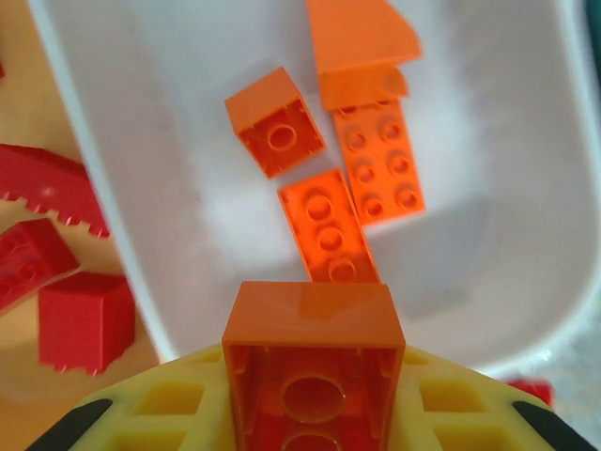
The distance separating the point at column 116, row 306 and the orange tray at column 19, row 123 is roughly 4.4 inches.
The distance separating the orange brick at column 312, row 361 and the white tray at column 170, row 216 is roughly 4.1 inches.
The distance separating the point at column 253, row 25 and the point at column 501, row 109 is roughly 4.7 inches.
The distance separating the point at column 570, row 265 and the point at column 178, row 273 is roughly 5.7 inches.
